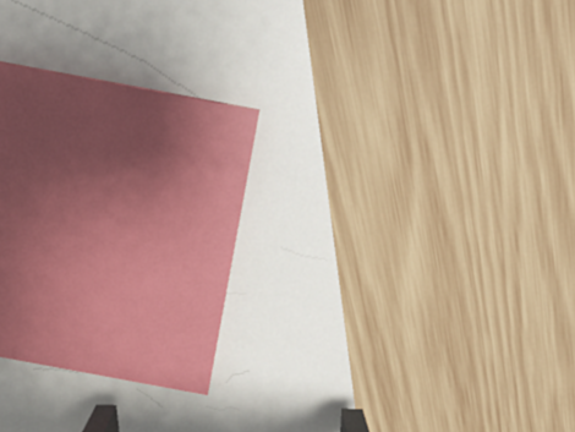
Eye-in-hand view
What side-to-side motion aligns the claw with the tile?
A) left: 4 centimeters
B) right: 4 centimeters
-> A)
Teleop check: in the wrist view, should I jog up or down to line up with the tile, and how far?
A) down: 6 centimeters
B) up: 6 centimeters
-> B)
Is the point at x=43, y=411 found on the right side of the jaws from the camera's view?
A) Yes
B) No
-> B)
